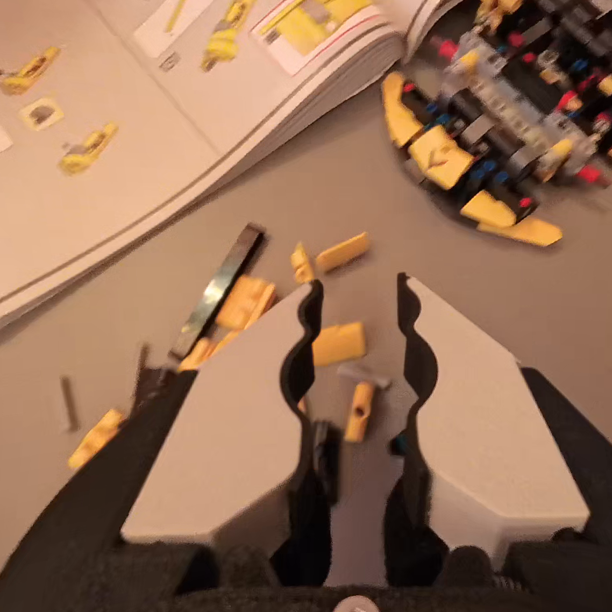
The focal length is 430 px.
The depth at the spot at pixel (19, 361) is 208 mm.
From where the picture was taken, the spot at pixel (436, 43) is about 224 mm away.
A string stretched from the spot at pixel (19, 361) to the spot at pixel (180, 120) would measure 134 mm.
